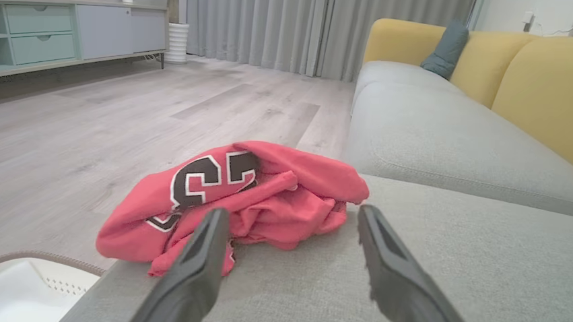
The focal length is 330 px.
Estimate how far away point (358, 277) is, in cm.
30.2
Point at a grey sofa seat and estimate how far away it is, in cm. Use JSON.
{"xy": [429, 139], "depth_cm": 78.4}
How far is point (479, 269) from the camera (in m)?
0.328
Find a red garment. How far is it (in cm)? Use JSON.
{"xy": [283, 188], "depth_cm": 28.7}
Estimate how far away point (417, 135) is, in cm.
79.9
